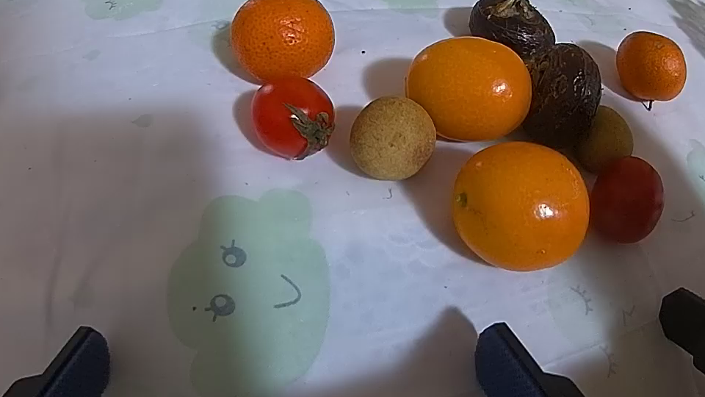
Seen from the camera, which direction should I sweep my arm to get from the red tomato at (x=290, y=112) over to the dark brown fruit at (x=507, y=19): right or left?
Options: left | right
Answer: right
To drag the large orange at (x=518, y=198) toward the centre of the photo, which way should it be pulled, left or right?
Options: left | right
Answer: left
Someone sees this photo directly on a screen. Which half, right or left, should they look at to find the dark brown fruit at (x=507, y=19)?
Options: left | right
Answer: right
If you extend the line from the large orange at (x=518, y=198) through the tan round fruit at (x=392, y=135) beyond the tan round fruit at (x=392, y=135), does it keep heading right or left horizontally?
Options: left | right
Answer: left
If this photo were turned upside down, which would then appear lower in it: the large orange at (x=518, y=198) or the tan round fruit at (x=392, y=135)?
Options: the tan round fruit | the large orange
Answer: the tan round fruit
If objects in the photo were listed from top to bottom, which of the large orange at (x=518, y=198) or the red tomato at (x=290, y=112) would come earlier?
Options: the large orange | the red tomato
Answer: the red tomato
